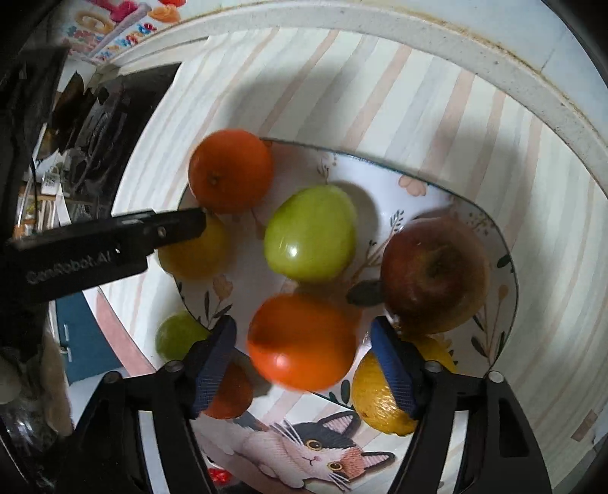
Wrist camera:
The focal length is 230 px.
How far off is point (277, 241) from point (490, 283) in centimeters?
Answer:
13.8
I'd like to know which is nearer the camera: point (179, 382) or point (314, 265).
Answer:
point (179, 382)
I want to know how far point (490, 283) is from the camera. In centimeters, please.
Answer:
11.6
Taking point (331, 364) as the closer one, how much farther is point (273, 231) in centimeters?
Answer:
2.4
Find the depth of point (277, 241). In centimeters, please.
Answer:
12.6
